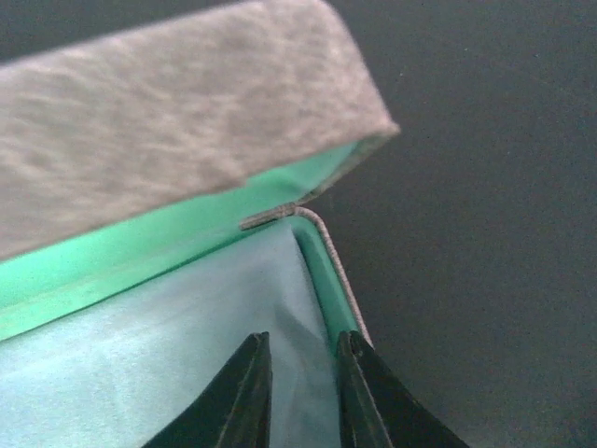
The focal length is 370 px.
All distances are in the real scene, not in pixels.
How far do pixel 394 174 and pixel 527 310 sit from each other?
2.30 inches

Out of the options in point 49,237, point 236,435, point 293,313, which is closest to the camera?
point 236,435

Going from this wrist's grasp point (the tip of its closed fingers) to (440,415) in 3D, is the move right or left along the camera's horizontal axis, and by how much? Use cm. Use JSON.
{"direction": "right", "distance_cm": 3.9}

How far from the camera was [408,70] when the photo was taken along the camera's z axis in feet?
0.410

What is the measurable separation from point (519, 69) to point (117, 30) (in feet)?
0.459

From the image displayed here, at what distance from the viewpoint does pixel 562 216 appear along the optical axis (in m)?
0.117

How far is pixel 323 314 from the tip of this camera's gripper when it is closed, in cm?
1.3

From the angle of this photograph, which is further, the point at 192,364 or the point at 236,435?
the point at 192,364

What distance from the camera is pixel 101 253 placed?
0.295 feet

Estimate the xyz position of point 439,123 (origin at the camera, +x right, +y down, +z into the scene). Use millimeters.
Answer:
(49, -34, 122)

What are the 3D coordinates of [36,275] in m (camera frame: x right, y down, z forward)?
(-0.062, 0.012, 0.087)

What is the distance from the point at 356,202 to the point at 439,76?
54 mm

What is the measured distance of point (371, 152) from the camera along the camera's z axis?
11.6 cm

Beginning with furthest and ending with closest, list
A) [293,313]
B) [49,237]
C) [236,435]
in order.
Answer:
1. [293,313]
2. [49,237]
3. [236,435]

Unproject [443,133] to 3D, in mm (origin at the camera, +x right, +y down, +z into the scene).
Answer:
(50, -30, 121)

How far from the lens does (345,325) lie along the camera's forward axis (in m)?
0.102

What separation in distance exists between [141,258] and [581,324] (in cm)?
13.2

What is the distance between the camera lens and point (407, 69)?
12.5cm

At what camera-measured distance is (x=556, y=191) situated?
118mm

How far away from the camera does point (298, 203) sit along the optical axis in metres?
0.112

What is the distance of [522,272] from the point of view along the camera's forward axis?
113 mm

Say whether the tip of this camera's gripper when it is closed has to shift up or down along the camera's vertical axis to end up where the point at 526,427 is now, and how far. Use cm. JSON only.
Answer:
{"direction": "down", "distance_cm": 2.5}

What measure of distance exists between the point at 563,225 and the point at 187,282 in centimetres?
11.8

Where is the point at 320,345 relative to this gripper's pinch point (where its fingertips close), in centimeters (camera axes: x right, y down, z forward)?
(0.4, 0.0, 0.5)

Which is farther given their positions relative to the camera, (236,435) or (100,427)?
(100,427)

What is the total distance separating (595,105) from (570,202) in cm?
3.8

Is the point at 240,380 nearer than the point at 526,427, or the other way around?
the point at 240,380
